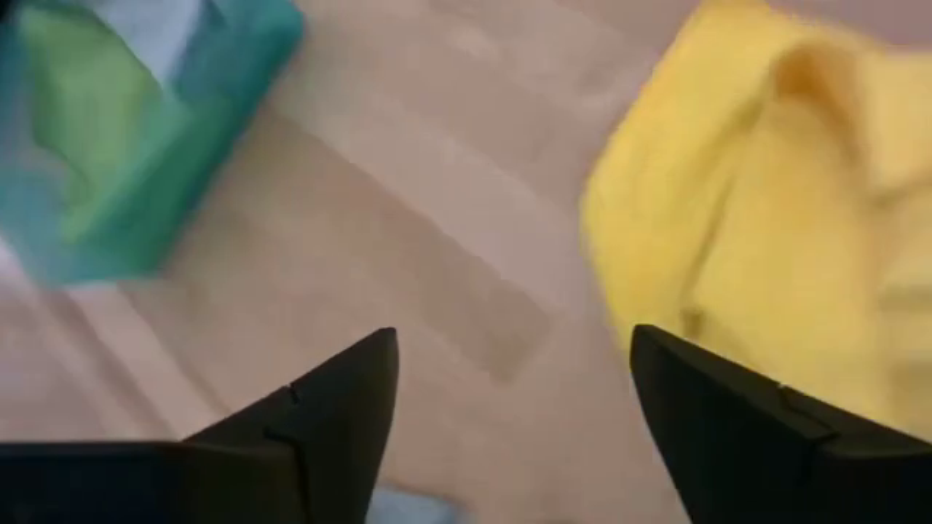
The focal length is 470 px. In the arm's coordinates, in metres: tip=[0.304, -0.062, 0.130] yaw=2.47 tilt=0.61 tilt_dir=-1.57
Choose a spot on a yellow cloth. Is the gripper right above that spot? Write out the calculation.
Yellow cloth: pixel (759, 197)
Spot straight below the gripper: (599, 329)
Error right in the picture ≈ 0.072 m
Error up in the picture ≈ 0.060 m
Picture right, in the arm's axes = (cos(yaw), sin(yaw)) = (cos(2.47), sin(2.47)) = (-0.783, 0.622)
Picture up, in the arm's axes = (-sin(yaw), cos(yaw)) = (-0.622, -0.783)
Move = error right × picture right + error up × picture up = 0.072 × (-0.783, 0.622) + 0.060 × (-0.622, -0.783) = (-0.094, -0.002) m
New position = tip + move = (0.304, -0.062) + (-0.094, -0.002) = (0.210, -0.064) m
Distance to move = √((-0.094)² + (-0.002)²) = 0.094 m
Lined up (within 0.02 m)? 0.094 ≥ 0.02, so no
